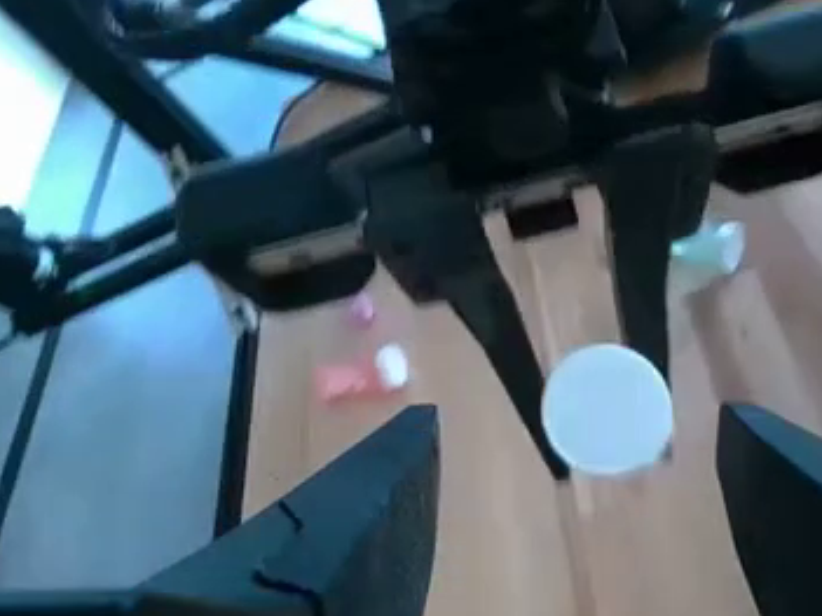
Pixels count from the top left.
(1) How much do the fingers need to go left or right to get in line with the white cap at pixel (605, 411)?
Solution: It comes to 0.7 centimeters to the right.
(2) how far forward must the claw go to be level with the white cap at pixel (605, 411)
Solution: 3.6 centimeters forward.
